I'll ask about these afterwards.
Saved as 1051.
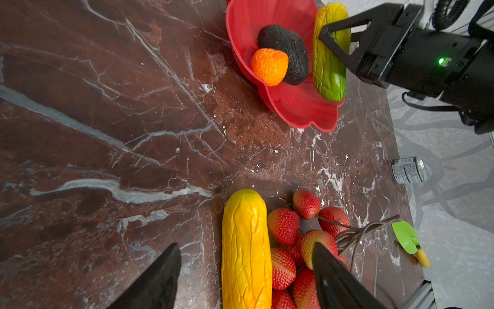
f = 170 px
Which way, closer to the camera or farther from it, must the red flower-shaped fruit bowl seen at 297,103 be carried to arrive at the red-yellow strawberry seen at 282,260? closer
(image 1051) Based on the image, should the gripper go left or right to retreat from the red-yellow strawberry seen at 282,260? left
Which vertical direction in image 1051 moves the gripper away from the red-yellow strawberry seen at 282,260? up
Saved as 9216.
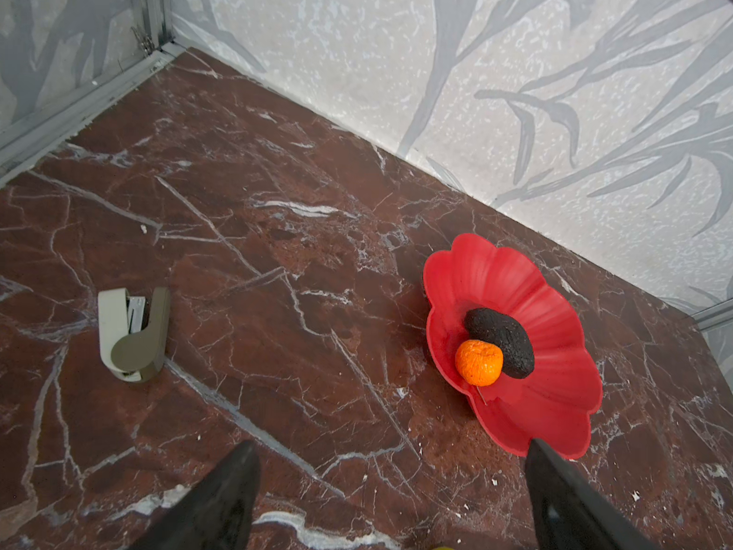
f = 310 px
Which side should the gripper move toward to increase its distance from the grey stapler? right
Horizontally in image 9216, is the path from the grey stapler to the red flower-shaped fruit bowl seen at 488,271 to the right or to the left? right
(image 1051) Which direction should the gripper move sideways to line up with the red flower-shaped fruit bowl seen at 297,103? right
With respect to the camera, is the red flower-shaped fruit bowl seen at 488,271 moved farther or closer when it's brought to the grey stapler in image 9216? closer
